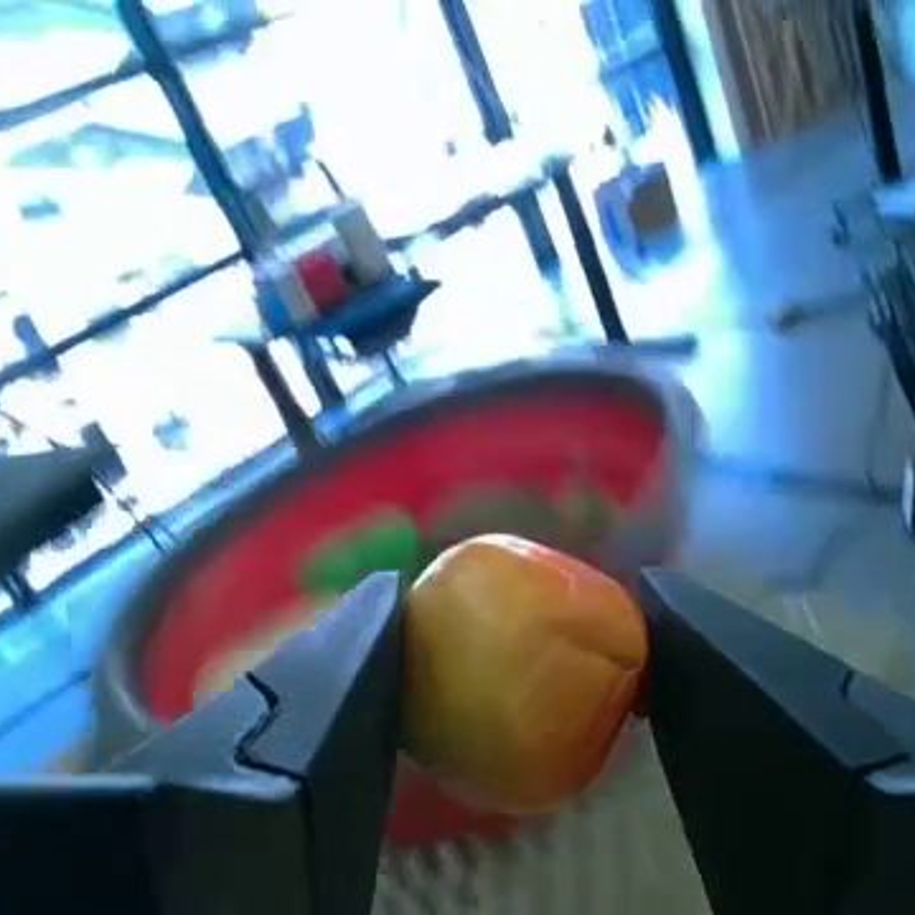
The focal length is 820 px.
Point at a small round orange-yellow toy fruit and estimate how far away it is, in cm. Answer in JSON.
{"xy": [524, 626], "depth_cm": 8.8}
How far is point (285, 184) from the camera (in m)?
3.614
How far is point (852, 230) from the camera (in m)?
3.210
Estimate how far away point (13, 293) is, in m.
3.182
